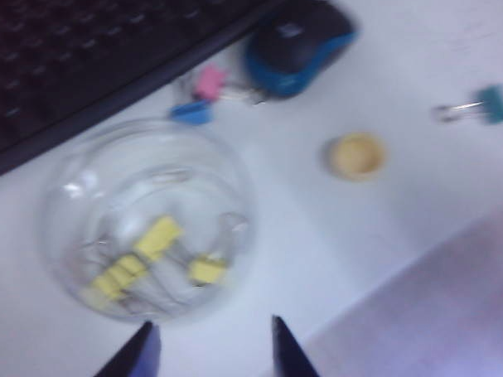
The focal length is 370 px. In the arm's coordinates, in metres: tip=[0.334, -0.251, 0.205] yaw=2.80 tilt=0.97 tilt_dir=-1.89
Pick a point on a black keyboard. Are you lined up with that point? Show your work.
Black keyboard: at (74, 49)
Spot straight below the gripper: (241, 352)
Gap right in the picture ≈ -0.120 m
Gap up in the picture ≈ 0.189 m
Picture right, in the arm's axes = (cos(yaw), sin(yaw)) = (cos(2.80), sin(2.80)) = (-0.942, 0.335)
Picture up, in the arm's axes = (-sin(yaw), cos(yaw)) = (-0.335, -0.942)
Move = gap right * picture right + gap up * picture up = -0.120 * (-0.942, 0.335) + 0.189 * (-0.335, -0.942) = (0.050, -0.218) m
Goal = tip + move = (0.334, -0.251) + (0.050, -0.218) = (0.384, -0.469) m
Length of the move = sqrt(0.050^2 + (-0.218)^2) = 0.224 m
Lined up (within 0.02 m)? 0.224 >= 0.02, so no
